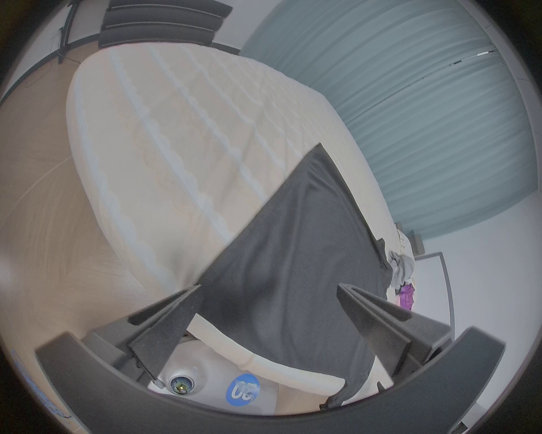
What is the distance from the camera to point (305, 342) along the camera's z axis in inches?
6.43

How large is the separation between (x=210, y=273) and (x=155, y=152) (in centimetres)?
13.9

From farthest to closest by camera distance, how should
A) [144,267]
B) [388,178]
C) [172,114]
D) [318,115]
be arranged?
[388,178] → [318,115] → [172,114] → [144,267]

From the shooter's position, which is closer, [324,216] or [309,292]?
[309,292]

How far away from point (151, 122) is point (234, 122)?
0.125 m

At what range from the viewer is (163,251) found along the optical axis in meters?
0.113

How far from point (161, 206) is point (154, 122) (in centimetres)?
10.8

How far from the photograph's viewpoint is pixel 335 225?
0.304 meters

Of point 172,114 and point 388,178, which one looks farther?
point 388,178

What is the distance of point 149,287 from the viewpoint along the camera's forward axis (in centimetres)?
9.8

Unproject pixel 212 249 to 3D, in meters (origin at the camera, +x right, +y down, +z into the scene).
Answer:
(-0.058, 0.032, 0.140)

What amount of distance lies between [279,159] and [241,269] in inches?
7.70

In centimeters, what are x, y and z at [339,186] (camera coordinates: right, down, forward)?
(19.6, -8.7, 39.0)

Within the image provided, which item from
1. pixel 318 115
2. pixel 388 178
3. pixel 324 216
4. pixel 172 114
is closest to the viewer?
pixel 172 114

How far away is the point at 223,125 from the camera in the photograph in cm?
19.1

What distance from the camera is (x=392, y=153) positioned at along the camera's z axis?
1127 millimetres

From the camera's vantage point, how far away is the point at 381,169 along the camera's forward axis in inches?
50.28

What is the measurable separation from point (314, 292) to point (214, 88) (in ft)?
1.276

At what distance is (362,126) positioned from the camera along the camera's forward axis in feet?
3.794

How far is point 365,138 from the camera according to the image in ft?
3.957

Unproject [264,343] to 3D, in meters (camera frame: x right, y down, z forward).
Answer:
(-0.007, 0.144, 0.136)

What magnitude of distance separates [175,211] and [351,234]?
15.00 inches

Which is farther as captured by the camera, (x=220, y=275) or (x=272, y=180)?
(x=272, y=180)
